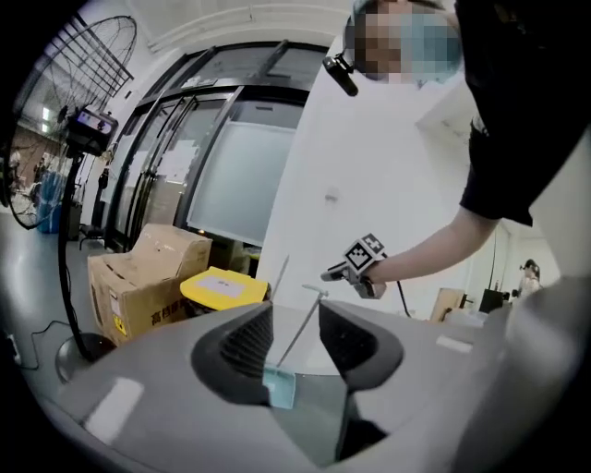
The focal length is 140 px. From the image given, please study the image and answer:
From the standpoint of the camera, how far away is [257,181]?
4.099 ft

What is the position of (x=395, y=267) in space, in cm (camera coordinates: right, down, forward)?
(21.6, 7.0, 27.1)

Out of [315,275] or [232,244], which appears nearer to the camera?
[315,275]

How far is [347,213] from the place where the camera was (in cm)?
93.0

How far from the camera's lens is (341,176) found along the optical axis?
0.93 metres

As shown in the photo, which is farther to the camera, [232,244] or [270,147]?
[232,244]

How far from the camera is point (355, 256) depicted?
312mm

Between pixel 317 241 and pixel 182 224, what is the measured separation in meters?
1.30

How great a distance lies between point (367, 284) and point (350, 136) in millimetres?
1140

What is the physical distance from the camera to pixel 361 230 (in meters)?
0.93

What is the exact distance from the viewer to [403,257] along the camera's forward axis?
0.869 feet

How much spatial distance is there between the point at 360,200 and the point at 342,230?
0.27 metres

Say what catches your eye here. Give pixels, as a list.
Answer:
- pan [280,389]

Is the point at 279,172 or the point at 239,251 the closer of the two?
the point at 279,172

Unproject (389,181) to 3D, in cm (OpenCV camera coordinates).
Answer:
(72.1, -43.7, 95.7)

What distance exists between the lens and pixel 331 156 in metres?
0.93

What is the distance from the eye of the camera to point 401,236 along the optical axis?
0.96 meters

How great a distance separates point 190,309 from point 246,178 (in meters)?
1.17
